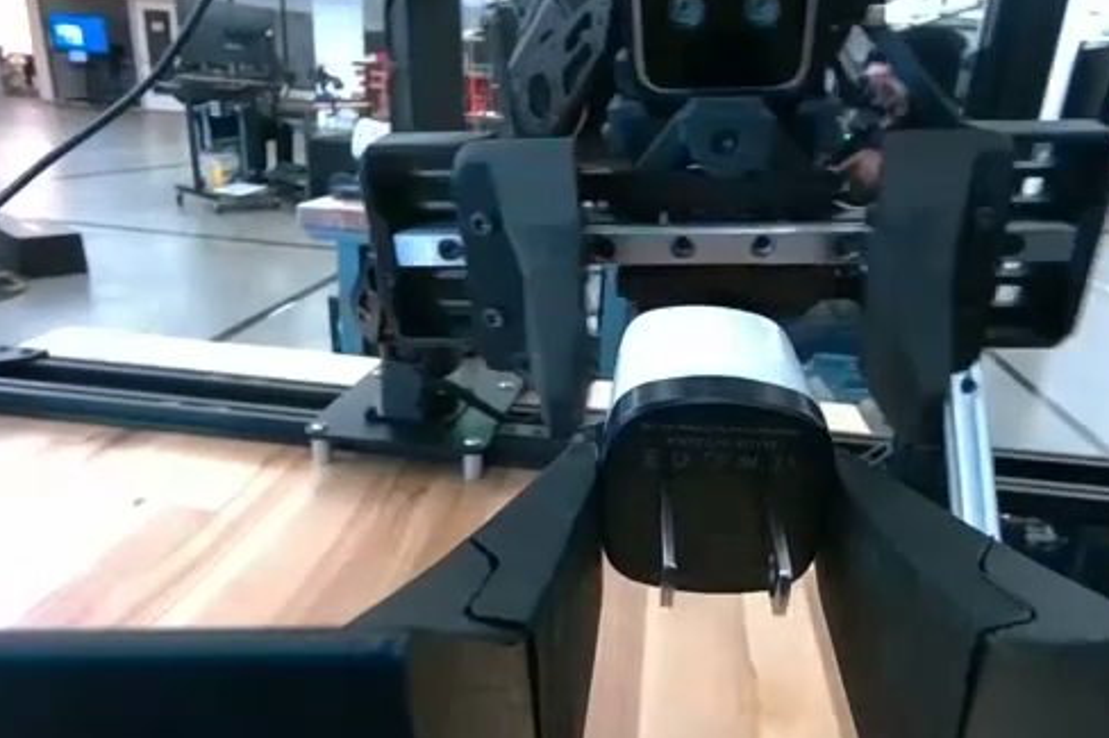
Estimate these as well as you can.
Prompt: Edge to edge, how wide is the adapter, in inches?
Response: 1.2

